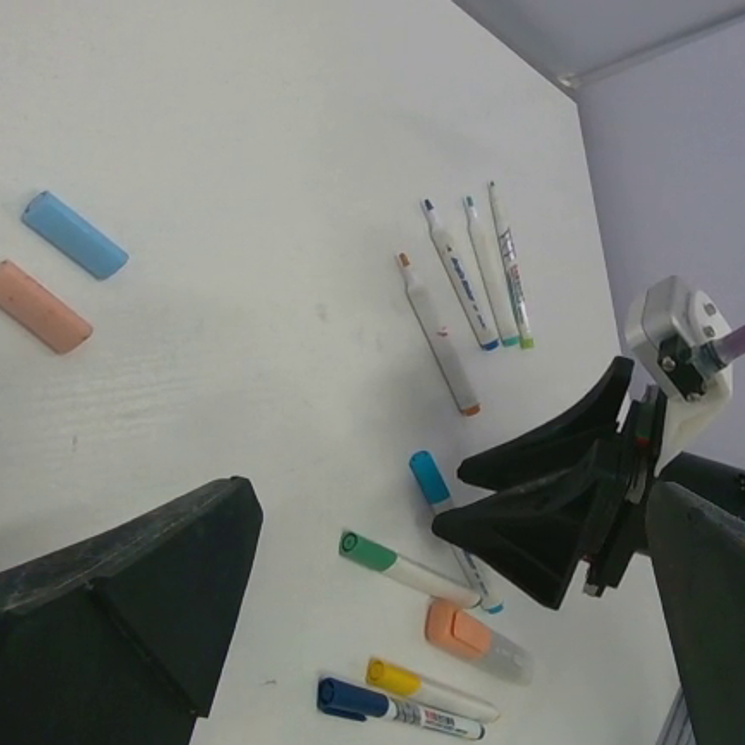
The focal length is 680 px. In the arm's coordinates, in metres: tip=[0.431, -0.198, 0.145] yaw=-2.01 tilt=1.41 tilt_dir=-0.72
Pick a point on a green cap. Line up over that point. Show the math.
Green cap: pixel (357, 549)
Where the gripper would land: (88, 539)
Gap right in the image ≈ 0.127 m
Gap up in the image ≈ 0.015 m
Image right, in the arm's axes = (cos(yaw), sin(yaw)) = (cos(-2.01), sin(-2.01)) = (-0.425, -0.905)
Image up, in the arm's axes = (-sin(yaw), cos(yaw)) = (0.905, -0.425)
Move = gap right · image right + gap up · image up = 0.127 · (-0.425, -0.905) + 0.015 · (0.905, -0.425) = (-0.040, -0.121) m
Goal = tip + move = (0.431, -0.198) + (-0.040, -0.121) = (0.391, -0.319) m
Length of the move = √((-0.040)² + (-0.121)²) = 0.127 m
Lined up already (within 0.02 m)? 0.127 ≥ 0.02, so no
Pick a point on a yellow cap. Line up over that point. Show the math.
Yellow cap: pixel (391, 678)
Where the gripper would land: (88, 539)
Gap right in the image ≈ 0.159 m
Gap up in the image ≈ -0.042 m
Image right, in the arm's axes = (cos(yaw), sin(yaw)) = (cos(-2.01), sin(-2.01)) = (-0.425, -0.905)
Image up, in the arm's axes = (-sin(yaw), cos(yaw)) = (0.905, -0.425)
Move = gap right · image right + gap up · image up = 0.159 · (-0.425, -0.905) + (-0.042) · (0.905, -0.425) = (-0.106, -0.126) m
Goal = tip + move = (0.431, -0.198) + (-0.106, -0.126) = (0.325, -0.324) m
Length of the move = √((-0.106)² + (-0.126)²) = 0.165 m
Lined up already (within 0.02 m)? 0.165 ≥ 0.02, so no
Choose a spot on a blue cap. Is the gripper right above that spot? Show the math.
Blue cap: pixel (346, 701)
Where the gripper would land: (88, 539)
Gap right in the image ≈ 0.126 m
Gap up in the image ≈ -0.052 m
Image right, in the arm's axes = (cos(yaw), sin(yaw)) = (cos(-2.01), sin(-2.01)) = (-0.425, -0.905)
Image up, in the arm's axes = (-sin(yaw), cos(yaw)) = (0.905, -0.425)
Move = gap right · image right + gap up · image up = 0.126 · (-0.425, -0.905) + (-0.052) · (0.905, -0.425) = (-0.101, -0.092) m
Goal = tip + move = (0.431, -0.198) + (-0.101, -0.092) = (0.330, -0.290) m
Length of the move = √((-0.101)² + (-0.092)²) = 0.137 m
Lined up (within 0.02 m)? 0.137 ≥ 0.02, so no
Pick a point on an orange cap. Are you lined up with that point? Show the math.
Orange cap: pixel (453, 628)
Where the gripper would land: (88, 539)
Gap right in the image ≈ 0.205 m
Gap up in the image ≈ -0.016 m
Image right, in the arm's axes = (cos(yaw), sin(yaw)) = (cos(-2.01), sin(-2.01)) = (-0.425, -0.905)
Image up, in the arm's axes = (-sin(yaw), cos(yaw)) = (0.905, -0.425)
Move = gap right · image right + gap up · image up = 0.205 · (-0.425, -0.905) + (-0.016) · (0.905, -0.425) = (-0.102, -0.179) m
Goal = tip + move = (0.431, -0.198) + (-0.102, -0.179) = (0.329, -0.377) m
Length of the move = √((-0.102)² + (-0.179)²) = 0.206 m
Lined up (within 0.02 m)? 0.206 ≥ 0.02, so no
